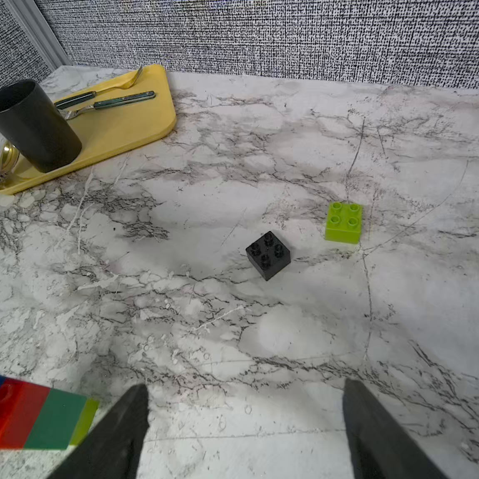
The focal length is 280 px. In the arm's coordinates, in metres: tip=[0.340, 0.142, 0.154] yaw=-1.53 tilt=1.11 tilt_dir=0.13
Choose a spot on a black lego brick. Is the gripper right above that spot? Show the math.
Black lego brick: pixel (268, 253)
Where the gripper would land: (279, 437)
Error right in the picture ≈ 0.001 m
Error up in the picture ≈ 0.141 m
Picture right, in the arm's axes = (cos(yaw), sin(yaw)) = (cos(-1.53), sin(-1.53)) = (0.041, -0.999)
Picture up, in the arm's axes = (-sin(yaw), cos(yaw)) = (0.999, 0.041)
Move = error right · picture right + error up · picture up = 0.001 · (0.041, -0.999) + 0.141 · (0.999, 0.041) = (0.141, 0.005) m
Target = tip + move = (0.340, 0.142) + (0.141, 0.005) = (0.481, 0.147) m
Length of the move = √(0.141² + 0.005²) = 0.141 m
Lined up (within 0.02 m)? 0.141 ≥ 0.02, so no
